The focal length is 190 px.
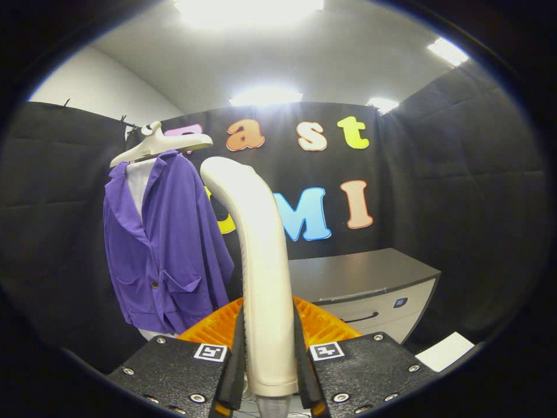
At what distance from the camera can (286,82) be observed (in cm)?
227.4

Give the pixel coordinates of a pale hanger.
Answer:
(161, 145)

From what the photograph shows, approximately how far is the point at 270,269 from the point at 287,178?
91.5 cm

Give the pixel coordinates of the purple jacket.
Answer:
(169,244)

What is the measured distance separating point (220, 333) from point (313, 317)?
0.181 ft

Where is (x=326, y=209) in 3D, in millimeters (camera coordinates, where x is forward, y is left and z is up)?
(975, -254, 0)

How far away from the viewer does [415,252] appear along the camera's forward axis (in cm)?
79.5

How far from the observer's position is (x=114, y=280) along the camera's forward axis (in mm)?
367

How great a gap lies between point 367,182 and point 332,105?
63.4cm

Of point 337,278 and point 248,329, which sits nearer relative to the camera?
point 248,329

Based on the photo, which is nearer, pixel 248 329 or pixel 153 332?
pixel 248 329

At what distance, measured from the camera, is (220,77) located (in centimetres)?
201.3

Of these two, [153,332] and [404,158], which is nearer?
[153,332]

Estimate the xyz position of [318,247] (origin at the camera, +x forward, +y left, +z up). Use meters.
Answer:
(0.950, -0.207, -0.223)

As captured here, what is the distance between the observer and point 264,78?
84.31 inches

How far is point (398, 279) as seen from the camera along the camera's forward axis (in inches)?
13.79

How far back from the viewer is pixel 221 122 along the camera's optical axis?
1030mm

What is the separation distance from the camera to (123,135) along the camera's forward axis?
99.2 cm

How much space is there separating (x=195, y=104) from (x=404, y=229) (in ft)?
11.59
